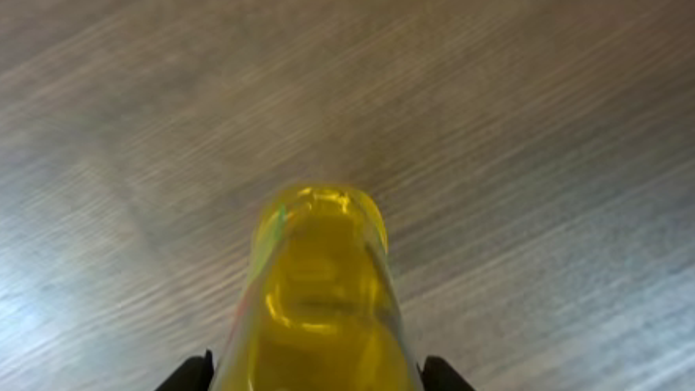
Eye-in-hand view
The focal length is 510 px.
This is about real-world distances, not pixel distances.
Euclidean point (305, 46)–point (125, 116) ... 8.7 cm
point (305, 46) range from camera ... 22.6 cm
point (209, 2) camera range ... 22.2 cm
viewer distance to point (678, 13) ... 23.6 cm
point (101, 286) distance from viewpoint ... 22.6 cm
